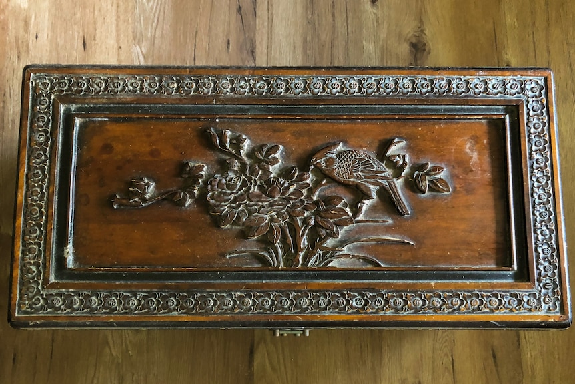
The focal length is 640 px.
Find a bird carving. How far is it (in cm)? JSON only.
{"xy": [359, 173], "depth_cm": 81.3}
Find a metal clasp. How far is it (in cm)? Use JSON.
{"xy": [292, 332], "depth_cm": 86.1}
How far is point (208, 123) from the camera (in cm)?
83.1
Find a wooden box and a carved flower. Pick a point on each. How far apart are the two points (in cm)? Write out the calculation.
Wooden box: at (291, 198), depth ~ 81.2 cm
Carved flower: at (228, 196), depth ~ 81.1 cm
Offset across the image ~ 8.0 cm
Depth offset = 81.2 - 81.1 = 0.1 cm
Distance = sqrt(offset across the image**2 + depth offset**2) = sqrt(8.0**2 + 0.1**2) = 8.0 cm
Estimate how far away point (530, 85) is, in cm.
83.3
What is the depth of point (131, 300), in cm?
79.7
